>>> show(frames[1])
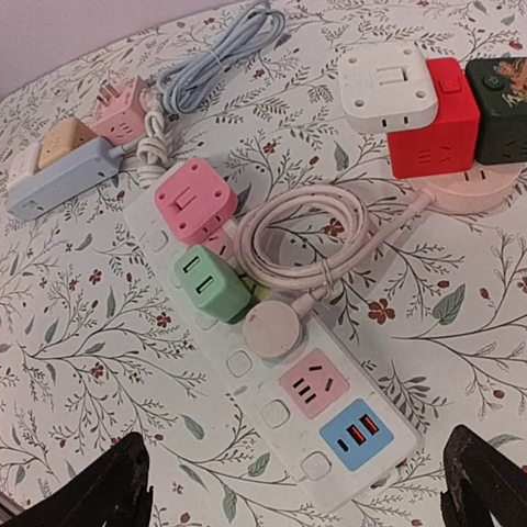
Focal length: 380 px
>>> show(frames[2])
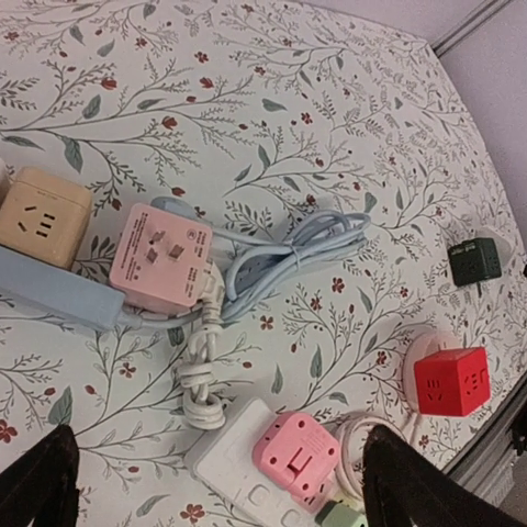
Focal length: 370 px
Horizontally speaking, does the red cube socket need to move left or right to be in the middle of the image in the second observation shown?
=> Left
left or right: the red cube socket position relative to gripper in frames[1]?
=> Right
